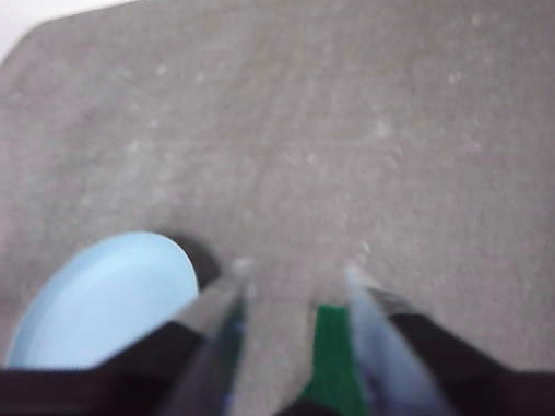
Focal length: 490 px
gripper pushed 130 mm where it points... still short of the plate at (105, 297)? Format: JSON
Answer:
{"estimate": true}
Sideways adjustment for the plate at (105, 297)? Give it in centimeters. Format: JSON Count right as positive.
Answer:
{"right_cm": -18.7}
